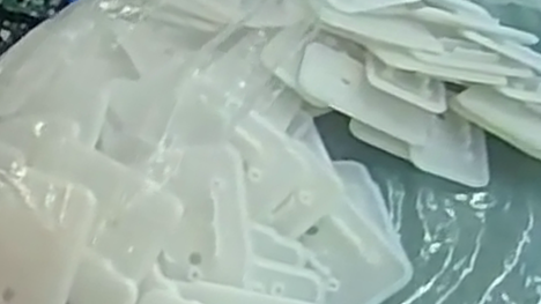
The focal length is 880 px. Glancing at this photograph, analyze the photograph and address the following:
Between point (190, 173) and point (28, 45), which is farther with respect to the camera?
point (28, 45)

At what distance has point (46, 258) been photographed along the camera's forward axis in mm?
331

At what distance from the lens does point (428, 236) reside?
389 millimetres

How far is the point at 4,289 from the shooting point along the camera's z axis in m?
0.330

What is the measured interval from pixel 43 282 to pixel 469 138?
0.213 metres

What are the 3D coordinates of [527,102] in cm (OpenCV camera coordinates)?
(12.5, -2.4, 42.9)

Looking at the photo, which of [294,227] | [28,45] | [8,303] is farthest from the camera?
[28,45]

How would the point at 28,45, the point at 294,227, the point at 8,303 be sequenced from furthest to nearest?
1. the point at 28,45
2. the point at 294,227
3. the point at 8,303

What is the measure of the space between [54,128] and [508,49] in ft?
0.746

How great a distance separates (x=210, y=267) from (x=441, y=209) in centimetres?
11.7

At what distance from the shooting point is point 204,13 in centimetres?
43.1

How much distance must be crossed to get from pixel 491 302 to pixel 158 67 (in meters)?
0.177

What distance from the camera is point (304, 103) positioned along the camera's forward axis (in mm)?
418

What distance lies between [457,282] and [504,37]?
0.144 meters

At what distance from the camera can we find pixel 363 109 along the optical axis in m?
0.416

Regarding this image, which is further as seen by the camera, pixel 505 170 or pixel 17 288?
pixel 505 170

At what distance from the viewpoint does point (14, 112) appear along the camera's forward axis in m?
0.381

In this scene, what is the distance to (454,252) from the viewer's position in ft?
1.252

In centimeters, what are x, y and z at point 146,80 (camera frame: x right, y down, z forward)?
(-5.6, -3.2, 39.9)

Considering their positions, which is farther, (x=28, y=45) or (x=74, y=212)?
(x=28, y=45)

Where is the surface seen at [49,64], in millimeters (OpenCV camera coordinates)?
(-99, -39, 395)

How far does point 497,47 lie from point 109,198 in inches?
8.62

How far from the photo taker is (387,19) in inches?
17.97
